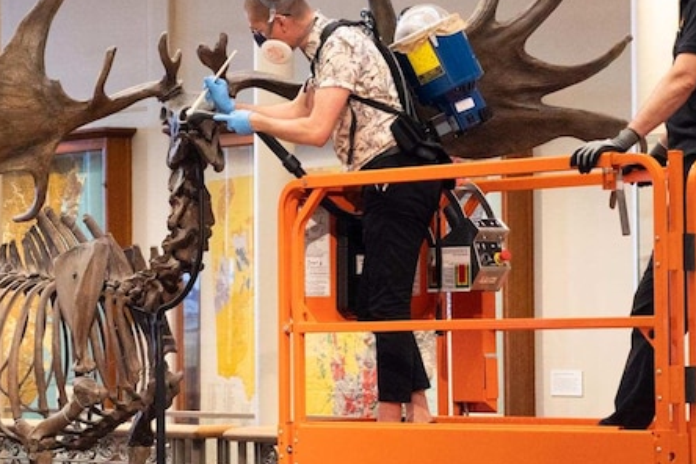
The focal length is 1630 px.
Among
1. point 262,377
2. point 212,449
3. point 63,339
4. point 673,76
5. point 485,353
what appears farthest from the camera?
point 212,449

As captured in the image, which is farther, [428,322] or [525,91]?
[525,91]

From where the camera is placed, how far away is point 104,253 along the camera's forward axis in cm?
611

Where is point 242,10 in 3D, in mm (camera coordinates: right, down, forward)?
(-744, -1556, 11485)

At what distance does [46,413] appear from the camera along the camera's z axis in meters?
6.38

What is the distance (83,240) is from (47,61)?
20.7ft

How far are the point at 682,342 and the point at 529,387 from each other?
567 centimetres

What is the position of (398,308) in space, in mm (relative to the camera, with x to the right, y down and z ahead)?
(150, 225, 4809)

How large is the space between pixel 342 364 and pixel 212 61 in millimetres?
5586

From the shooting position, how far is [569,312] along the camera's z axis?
32.1ft

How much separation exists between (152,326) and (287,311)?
131 centimetres

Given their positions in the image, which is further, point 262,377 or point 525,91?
point 262,377

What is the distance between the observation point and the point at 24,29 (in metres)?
6.35

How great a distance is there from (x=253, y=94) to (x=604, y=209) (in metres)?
3.09

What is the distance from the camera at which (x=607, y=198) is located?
30.3ft

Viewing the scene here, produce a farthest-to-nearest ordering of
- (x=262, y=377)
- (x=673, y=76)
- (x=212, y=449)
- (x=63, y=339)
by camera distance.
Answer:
(x=212, y=449)
(x=262, y=377)
(x=63, y=339)
(x=673, y=76)

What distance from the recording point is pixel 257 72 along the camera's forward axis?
5472 mm

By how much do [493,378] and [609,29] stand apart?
4747mm

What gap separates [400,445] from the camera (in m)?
4.58

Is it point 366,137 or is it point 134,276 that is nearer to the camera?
point 366,137

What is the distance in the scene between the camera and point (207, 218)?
225 inches

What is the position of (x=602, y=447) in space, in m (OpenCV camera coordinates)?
(0.66, 0.56, 4.23)

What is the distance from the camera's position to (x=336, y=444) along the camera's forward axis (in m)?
4.69
